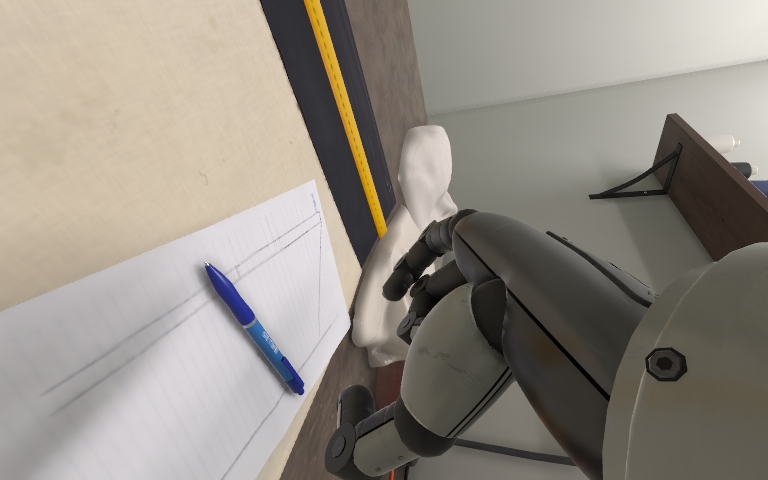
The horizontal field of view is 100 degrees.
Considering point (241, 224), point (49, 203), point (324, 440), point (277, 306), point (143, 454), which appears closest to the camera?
point (49, 203)

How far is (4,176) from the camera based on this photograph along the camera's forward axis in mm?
114

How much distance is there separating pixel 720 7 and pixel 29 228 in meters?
2.109

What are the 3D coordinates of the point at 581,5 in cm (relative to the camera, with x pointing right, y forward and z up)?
(84.9, 139.8, 100.8)

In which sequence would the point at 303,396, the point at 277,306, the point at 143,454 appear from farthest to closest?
the point at 303,396
the point at 277,306
the point at 143,454

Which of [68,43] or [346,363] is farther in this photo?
[346,363]

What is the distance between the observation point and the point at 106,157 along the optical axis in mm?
144

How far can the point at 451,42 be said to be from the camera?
1601 millimetres

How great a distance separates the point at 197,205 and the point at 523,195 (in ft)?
3.519

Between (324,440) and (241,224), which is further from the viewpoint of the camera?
(324,440)

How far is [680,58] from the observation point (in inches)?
56.53

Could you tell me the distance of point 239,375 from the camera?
0.691 feet

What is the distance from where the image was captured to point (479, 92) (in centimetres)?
172.0

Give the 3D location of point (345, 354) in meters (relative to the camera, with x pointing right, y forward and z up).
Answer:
(-0.042, 0.357, -0.126)

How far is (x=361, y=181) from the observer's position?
16.13 inches

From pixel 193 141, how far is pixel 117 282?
0.281 feet

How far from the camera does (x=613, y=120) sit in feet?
4.291

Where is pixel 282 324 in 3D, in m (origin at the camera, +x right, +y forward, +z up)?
(-0.079, 0.253, -0.066)

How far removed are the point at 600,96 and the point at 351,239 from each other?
166.5cm

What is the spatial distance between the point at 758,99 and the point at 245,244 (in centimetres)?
179.2

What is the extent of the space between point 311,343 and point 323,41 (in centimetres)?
29.4

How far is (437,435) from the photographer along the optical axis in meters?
0.084

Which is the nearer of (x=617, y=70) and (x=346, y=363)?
(x=346, y=363)
